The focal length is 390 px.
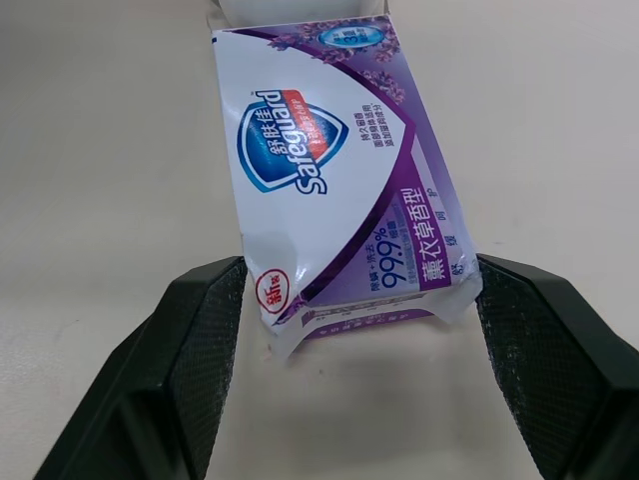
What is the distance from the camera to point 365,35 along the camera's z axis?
0.129m

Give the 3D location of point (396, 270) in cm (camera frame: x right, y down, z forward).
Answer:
(1.6, 0.7, 8.8)

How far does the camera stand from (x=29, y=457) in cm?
9.0

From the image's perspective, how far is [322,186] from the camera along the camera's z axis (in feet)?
0.321

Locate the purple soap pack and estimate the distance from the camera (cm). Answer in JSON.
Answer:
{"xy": [339, 170], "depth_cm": 10.1}

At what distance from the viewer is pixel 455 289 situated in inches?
3.60

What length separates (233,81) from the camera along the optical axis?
11.6cm

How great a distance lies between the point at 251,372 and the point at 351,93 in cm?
8.3

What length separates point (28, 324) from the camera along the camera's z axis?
10.5 centimetres

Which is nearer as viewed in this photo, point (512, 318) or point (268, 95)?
point (512, 318)

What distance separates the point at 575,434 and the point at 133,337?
0.242ft

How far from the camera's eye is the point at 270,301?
0.085 meters

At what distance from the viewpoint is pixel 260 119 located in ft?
0.353

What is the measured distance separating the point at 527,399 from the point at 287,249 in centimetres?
5.7

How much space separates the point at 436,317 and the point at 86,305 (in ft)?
0.320

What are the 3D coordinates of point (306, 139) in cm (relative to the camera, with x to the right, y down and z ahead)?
(-0.5, -2.7, 10.5)
